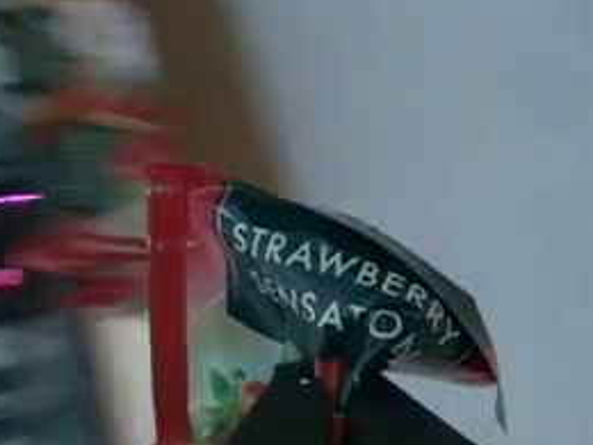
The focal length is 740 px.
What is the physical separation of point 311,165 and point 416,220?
58 millimetres

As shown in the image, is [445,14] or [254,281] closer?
[254,281]

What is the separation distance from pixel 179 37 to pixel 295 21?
0.270ft

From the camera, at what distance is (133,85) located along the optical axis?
0.36 m

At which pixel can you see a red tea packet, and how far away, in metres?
[345, 311], 0.097 metres

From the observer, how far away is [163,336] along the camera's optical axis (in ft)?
0.34

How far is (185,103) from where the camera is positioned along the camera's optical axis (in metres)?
0.35

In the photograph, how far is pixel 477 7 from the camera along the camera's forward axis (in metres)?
0.24

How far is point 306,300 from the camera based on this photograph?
96 mm

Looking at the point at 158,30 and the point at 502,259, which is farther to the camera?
the point at 158,30

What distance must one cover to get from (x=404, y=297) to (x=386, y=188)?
0.575 ft

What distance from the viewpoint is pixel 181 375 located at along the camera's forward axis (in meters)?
0.10

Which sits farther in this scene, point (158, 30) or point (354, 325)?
point (158, 30)

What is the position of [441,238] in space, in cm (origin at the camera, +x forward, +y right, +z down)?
(25.3, 4.8, 0.6)

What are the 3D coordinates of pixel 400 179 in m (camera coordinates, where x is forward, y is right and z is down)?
(0.264, 0.036, -0.015)

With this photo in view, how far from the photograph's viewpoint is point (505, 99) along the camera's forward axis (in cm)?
23.0

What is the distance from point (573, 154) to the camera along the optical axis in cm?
21.4

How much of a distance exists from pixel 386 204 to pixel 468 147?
0.04 metres
